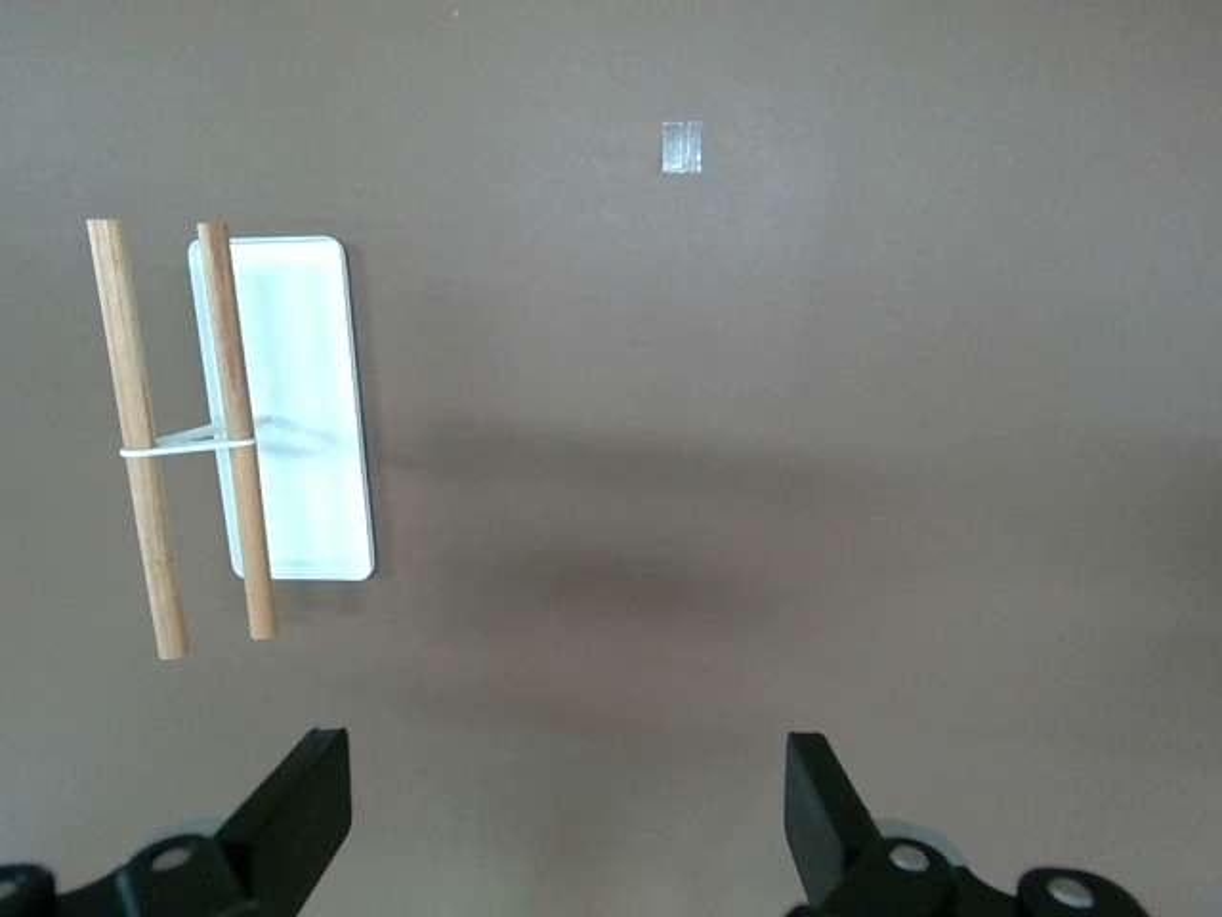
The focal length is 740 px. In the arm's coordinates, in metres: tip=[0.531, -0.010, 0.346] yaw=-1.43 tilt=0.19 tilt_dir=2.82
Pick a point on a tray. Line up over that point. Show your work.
Tray: pixel (289, 413)
Where the gripper would land: (643, 427)
Error right in the picture ≈ -0.247 m
Error up in the picture ≈ 0.013 m
Picture right, in the arm's axes = (cos(yaw), sin(yaw)) = (cos(-1.43), sin(-1.43)) = (0.140, -0.990)
Picture up, in the arm's axes = (-sin(yaw), cos(yaw)) = (0.990, 0.140)
Move = error right × picture right + error up × picture up = -0.247 × (0.140, -0.990) + 0.013 × (0.990, 0.140) = (-0.022, 0.246) m
Goal = tip + move = (0.531, -0.010) + (-0.022, 0.246) = (0.509, 0.236) m
Length of the move = √((-0.022)² + 0.246²) = 0.247 m
Lined up to begin with (within 0.02 m)? 0.247 ≥ 0.02, so no
